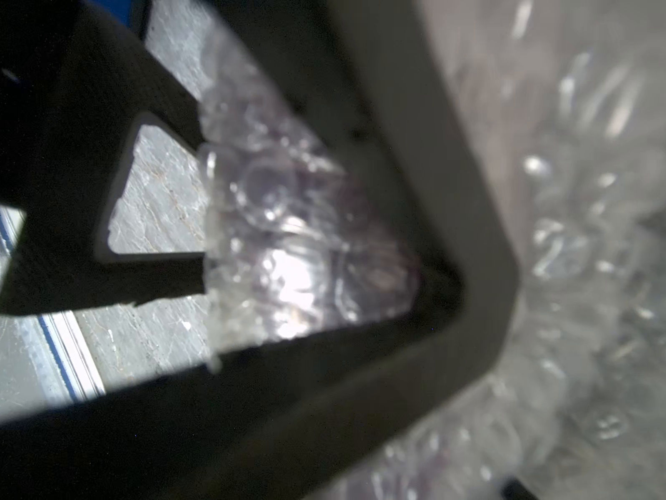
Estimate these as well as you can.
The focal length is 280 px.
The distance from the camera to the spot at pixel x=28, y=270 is 6.7 cm.
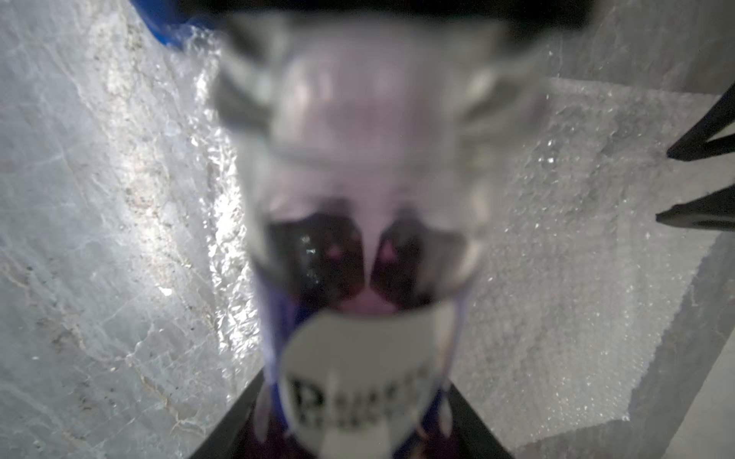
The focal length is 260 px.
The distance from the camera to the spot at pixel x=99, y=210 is 11.4 cm.
